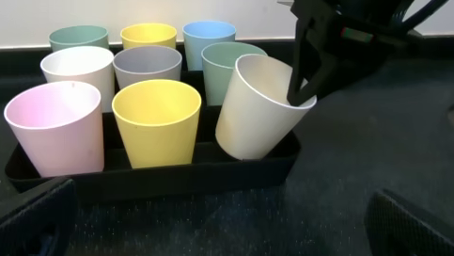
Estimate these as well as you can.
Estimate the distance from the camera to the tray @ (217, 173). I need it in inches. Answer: 10.9 inches
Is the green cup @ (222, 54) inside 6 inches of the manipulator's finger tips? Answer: Nope
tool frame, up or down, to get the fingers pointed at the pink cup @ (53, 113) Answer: Down
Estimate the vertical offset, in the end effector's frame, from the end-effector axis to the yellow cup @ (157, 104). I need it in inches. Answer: 2.1 inches down
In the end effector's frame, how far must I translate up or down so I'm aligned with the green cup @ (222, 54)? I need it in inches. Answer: 1.4 inches down
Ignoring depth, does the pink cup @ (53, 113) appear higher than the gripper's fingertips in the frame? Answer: Yep
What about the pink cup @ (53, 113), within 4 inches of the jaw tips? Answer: Nope
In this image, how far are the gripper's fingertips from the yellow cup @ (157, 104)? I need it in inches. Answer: 8.2 inches
